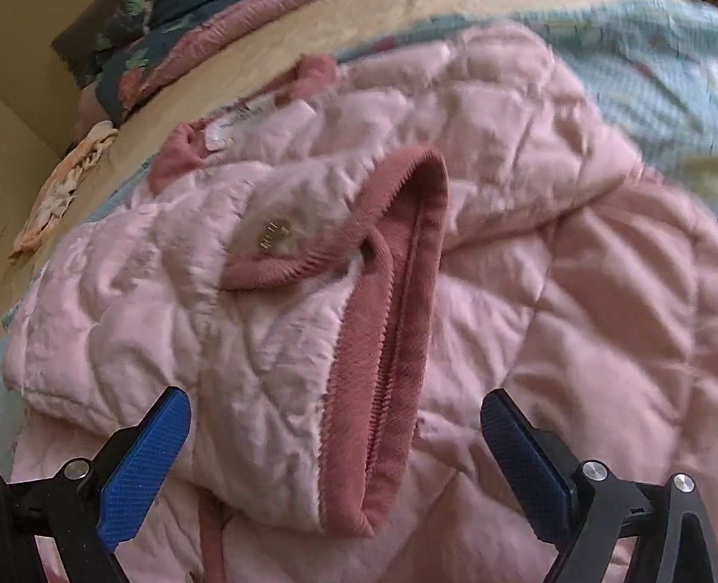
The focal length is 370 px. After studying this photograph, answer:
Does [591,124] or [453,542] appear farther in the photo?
[591,124]

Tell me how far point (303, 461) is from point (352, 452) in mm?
15

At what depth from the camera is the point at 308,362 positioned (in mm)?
114

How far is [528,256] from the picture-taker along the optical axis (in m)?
0.147

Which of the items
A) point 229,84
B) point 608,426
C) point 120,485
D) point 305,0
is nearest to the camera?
point 120,485

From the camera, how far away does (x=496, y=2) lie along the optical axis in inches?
15.06

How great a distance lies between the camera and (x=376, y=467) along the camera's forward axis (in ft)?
0.376

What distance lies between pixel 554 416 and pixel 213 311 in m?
0.134

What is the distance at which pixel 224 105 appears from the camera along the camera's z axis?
48.7cm

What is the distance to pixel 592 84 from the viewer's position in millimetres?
227

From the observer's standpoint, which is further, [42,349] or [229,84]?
[229,84]

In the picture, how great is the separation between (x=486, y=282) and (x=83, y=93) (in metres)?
1.654

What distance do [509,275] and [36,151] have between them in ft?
9.668

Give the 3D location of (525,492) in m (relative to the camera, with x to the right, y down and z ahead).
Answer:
(0.043, 0.051, 0.076)

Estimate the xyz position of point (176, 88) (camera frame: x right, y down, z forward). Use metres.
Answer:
(-0.494, -0.561, 0.808)

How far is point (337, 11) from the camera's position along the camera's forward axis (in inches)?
23.85

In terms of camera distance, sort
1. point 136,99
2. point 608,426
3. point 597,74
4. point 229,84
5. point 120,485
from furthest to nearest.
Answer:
1. point 136,99
2. point 229,84
3. point 597,74
4. point 608,426
5. point 120,485

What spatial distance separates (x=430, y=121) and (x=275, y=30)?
779 mm

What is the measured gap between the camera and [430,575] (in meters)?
0.093

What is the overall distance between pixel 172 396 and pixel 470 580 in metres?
0.111

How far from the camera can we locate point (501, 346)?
0.433 feet

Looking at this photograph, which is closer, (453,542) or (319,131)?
(453,542)

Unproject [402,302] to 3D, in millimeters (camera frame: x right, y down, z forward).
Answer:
(16, 4, 135)
